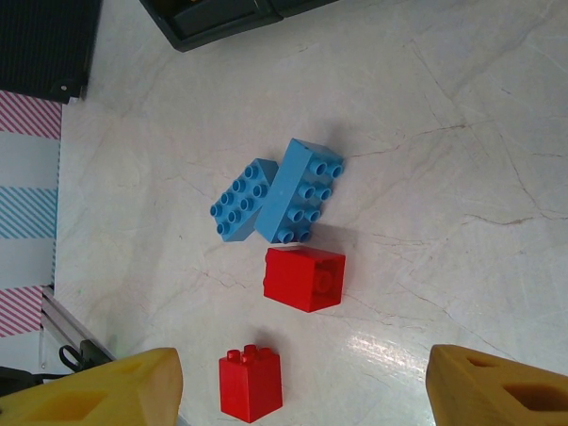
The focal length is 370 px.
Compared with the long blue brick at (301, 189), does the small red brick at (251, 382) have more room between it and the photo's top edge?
yes

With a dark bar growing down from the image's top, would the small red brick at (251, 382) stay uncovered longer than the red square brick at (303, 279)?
yes

